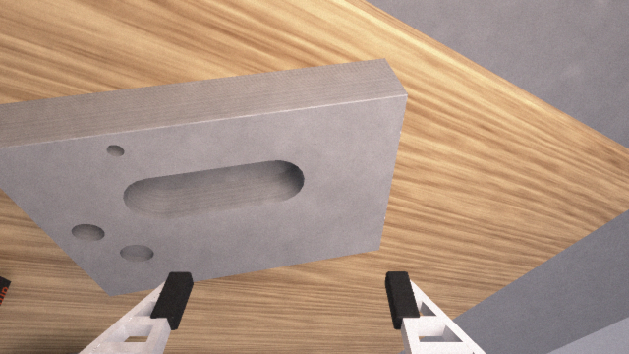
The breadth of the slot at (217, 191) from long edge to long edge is 3.5cm.
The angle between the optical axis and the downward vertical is 47 degrees.
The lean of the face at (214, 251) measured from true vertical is 90 degrees.
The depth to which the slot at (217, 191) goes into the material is 2.3cm.
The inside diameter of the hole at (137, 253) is 1.9cm.
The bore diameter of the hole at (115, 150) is 0.7cm.
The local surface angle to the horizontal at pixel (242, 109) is 90 degrees.
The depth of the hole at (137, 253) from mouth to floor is 0.4cm.
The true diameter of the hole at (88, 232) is 1.7cm.
